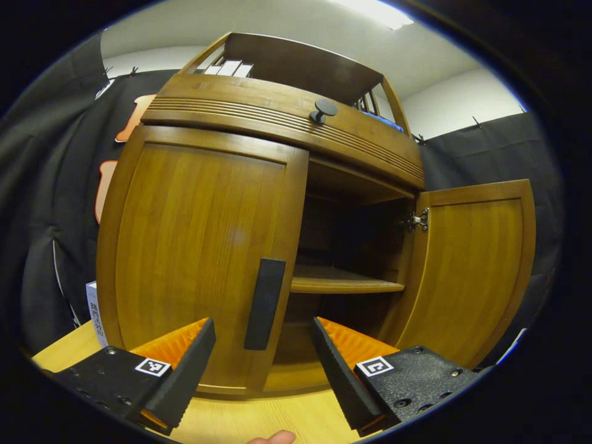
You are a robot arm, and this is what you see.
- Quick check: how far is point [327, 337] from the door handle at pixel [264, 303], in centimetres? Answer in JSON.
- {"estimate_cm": 12.2}
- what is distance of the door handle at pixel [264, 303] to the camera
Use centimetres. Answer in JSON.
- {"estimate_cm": 21.7}
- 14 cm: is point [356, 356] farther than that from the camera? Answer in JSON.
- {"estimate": false}
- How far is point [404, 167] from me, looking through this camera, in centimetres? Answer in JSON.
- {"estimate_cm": 35.5}
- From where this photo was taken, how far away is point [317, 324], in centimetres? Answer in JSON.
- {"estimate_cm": 13.7}
